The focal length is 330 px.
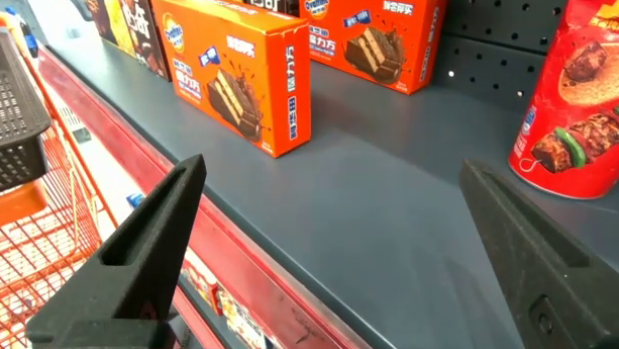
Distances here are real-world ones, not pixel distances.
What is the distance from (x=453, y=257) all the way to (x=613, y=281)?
14.8 centimetres

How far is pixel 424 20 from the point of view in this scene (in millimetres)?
339

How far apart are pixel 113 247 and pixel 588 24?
10.95 inches

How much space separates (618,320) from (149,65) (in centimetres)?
46.6

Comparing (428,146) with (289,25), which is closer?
(289,25)

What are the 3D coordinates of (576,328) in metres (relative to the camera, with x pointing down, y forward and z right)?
(0.032, 0.069, 0.056)

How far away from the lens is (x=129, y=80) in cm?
40.0

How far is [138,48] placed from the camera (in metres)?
0.416

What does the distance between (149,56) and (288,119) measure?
23.9cm

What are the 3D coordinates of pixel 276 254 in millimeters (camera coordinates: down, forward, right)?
(52, 215, -21)

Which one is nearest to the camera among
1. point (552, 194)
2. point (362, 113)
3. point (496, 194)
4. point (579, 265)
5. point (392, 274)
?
point (579, 265)

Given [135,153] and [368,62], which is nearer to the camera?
[135,153]

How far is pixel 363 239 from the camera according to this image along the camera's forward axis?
0.223 m

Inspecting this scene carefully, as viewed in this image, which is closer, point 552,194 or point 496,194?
point 496,194

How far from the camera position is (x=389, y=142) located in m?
0.311

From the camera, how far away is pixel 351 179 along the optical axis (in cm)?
26.9

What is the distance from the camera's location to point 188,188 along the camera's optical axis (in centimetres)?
10.7

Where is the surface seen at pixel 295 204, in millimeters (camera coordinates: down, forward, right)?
(23, 247, -10)

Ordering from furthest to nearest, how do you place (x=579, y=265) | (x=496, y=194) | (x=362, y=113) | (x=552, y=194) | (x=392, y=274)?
(x=362, y=113) → (x=552, y=194) → (x=392, y=274) → (x=496, y=194) → (x=579, y=265)

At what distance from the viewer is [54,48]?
0.485 m

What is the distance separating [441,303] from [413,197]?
0.281 feet

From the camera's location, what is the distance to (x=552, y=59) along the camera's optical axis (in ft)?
0.760

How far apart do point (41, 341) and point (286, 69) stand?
0.216 meters
